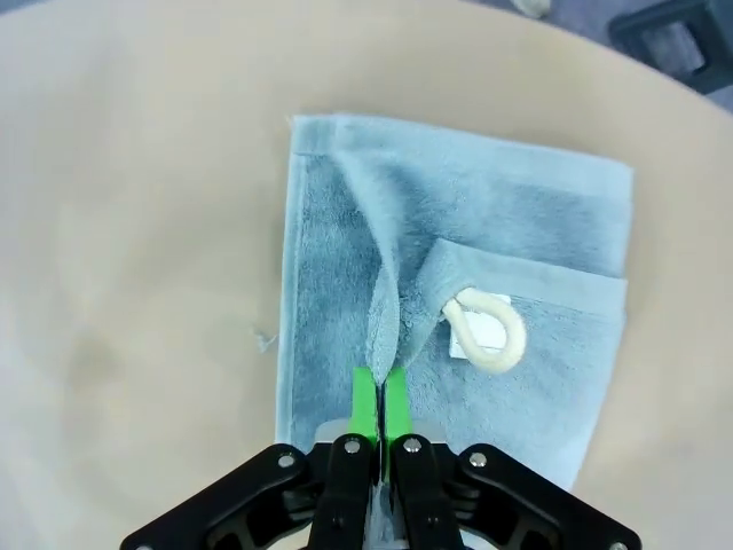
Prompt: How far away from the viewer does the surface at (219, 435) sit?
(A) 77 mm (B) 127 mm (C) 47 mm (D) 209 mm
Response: D

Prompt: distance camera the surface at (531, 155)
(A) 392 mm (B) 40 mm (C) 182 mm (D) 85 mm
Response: C

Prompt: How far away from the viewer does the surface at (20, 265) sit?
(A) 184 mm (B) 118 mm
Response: A

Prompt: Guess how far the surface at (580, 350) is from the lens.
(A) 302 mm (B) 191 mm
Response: B

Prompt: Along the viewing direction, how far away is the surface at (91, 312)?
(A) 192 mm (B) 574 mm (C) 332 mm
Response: A

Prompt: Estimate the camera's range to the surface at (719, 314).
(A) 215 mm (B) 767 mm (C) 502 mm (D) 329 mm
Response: A

